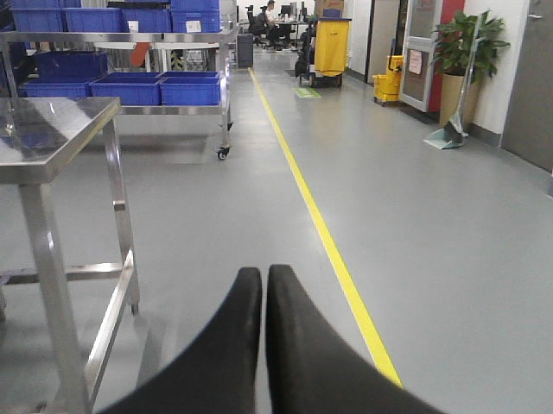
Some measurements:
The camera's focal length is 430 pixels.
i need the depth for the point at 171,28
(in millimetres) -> 2989 mm
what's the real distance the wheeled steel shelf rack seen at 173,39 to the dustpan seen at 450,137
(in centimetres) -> 232.9 cm
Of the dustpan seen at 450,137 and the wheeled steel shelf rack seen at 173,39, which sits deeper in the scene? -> The dustpan
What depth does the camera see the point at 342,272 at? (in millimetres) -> 1811 mm
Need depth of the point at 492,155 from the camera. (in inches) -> 130.3 in
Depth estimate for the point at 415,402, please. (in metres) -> 0.062 m
